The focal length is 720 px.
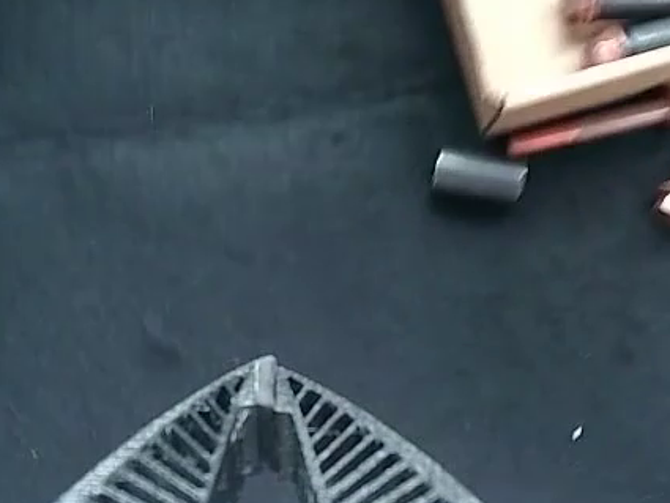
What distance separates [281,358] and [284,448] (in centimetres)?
16.0

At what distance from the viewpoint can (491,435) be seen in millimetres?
273

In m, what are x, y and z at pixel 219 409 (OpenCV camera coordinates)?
(-0.019, 0.026, 0.116)

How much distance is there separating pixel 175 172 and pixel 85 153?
0.121ft

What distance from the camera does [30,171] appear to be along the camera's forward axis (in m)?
0.290

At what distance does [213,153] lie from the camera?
0.955 ft

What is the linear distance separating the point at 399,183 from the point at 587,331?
95mm

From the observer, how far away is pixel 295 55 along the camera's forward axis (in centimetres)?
30.0

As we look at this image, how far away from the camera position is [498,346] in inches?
10.99

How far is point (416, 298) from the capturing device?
0.921 ft

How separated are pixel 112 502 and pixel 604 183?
0.252 m

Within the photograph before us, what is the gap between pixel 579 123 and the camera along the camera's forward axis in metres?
0.293

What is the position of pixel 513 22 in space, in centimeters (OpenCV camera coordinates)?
(7.4, -9.5, 30.6)

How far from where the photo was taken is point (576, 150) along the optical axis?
297 millimetres

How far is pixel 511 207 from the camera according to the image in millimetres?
290

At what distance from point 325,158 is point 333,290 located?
5.4cm

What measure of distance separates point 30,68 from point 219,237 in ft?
0.347

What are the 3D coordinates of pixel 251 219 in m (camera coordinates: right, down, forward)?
(-0.033, -0.012, 0.286)
